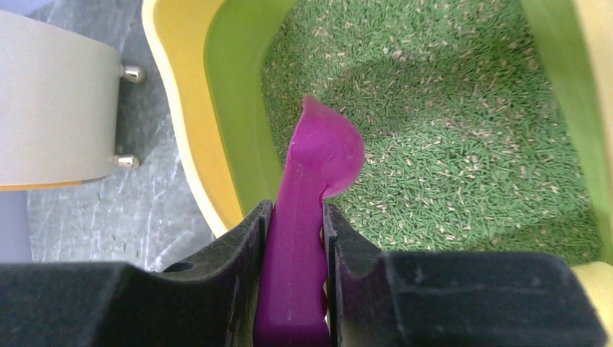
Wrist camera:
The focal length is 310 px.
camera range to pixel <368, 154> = 27.9 cm
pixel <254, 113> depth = 33.2 cm
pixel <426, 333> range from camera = 2.9 cm
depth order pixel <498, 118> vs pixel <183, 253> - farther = pixel <183, 253>
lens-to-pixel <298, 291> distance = 10.3 cm
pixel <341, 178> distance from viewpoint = 17.7 cm
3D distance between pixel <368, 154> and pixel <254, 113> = 13.1 cm
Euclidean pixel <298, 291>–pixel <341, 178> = 8.5 cm
